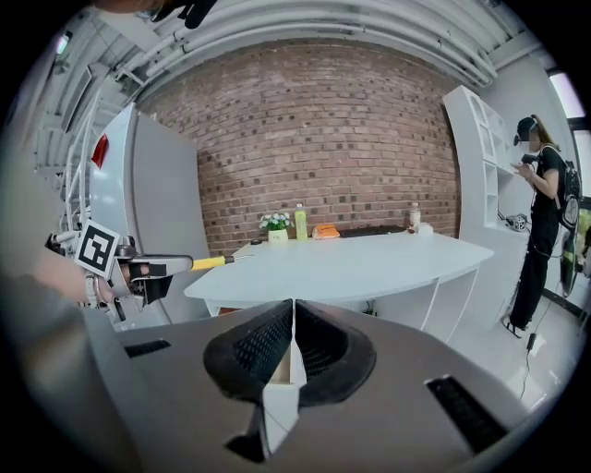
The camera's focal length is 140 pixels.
Prompt: Looking at this photo, what's the depth of the spot at pixel 317,205 in inches?
Response: 34.7 inches.

Prompt: What depth does the camera see the spot at pixel 370,223 at in inches?
Response: 34.8 inches.

Prompt: does the spot at pixel 369,169 sit closer to the lens than the spot at pixel 210,261 does
Response: No.

